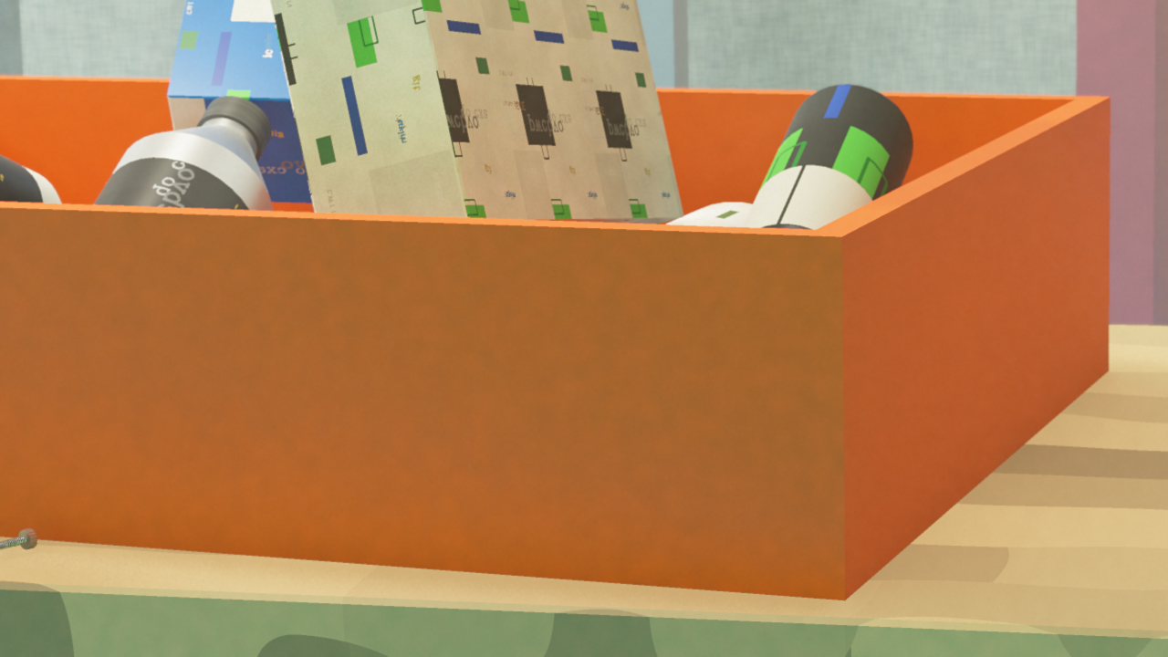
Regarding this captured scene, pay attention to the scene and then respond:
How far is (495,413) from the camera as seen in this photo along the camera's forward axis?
3.674 feet

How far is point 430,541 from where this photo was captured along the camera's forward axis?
1137 millimetres

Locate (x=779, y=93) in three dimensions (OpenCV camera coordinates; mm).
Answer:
(86, -104, 1472)

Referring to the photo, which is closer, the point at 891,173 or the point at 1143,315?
the point at 891,173

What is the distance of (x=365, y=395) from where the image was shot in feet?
3.727

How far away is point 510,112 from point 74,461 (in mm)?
206

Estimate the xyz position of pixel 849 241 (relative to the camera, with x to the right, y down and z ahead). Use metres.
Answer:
(0.085, -0.028, 1.072)

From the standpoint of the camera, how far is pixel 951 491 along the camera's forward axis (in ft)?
3.963

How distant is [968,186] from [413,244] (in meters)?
0.219

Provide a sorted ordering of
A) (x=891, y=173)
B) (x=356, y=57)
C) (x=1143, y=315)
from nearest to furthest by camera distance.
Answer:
(x=356, y=57) → (x=891, y=173) → (x=1143, y=315)

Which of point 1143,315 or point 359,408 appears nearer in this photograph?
point 359,408

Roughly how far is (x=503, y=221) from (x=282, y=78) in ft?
1.140

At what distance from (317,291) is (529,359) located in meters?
0.080

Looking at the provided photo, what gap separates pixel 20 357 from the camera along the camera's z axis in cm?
118.3

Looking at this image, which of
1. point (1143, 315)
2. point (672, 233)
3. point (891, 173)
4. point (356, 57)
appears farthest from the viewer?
point (1143, 315)

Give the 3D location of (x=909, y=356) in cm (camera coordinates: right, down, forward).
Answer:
(11.2, 1.0, 114.6)

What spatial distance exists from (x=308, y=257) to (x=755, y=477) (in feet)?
0.565

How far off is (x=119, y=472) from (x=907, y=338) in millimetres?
281

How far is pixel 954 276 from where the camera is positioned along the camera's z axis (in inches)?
47.17

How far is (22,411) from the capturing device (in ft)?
3.893

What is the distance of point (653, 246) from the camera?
1.088 meters

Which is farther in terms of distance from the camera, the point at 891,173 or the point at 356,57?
the point at 891,173

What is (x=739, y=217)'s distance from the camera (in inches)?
55.16
